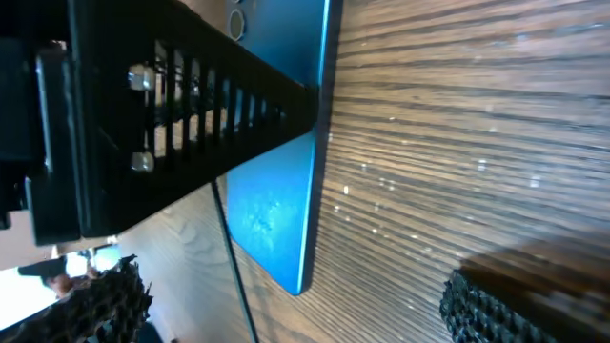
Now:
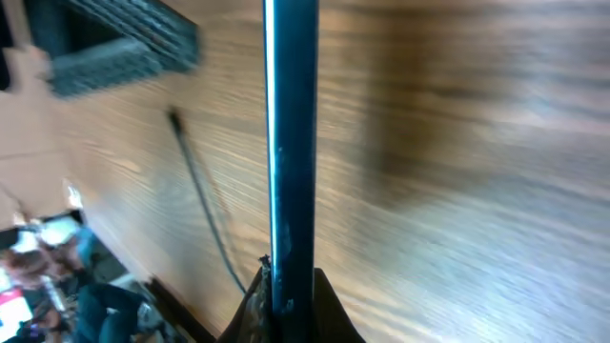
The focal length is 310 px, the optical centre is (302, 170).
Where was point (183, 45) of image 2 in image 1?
moved
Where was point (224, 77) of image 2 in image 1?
hidden
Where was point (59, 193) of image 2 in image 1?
hidden
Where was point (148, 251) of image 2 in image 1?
[173, 308]
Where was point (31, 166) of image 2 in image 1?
hidden
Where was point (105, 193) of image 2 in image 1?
[137, 234]
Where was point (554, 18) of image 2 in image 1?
out of view
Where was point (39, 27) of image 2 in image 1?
out of view
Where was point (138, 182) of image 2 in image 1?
[167, 226]
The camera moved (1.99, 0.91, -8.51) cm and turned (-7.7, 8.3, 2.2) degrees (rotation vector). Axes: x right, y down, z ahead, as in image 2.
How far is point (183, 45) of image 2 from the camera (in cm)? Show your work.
Match in image 1: it moved, so can't triangulate
Depth ≈ 11.4 cm
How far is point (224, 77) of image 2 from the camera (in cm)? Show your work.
Match in image 1: hidden, so can't triangulate
Depth ≈ 22.8 cm
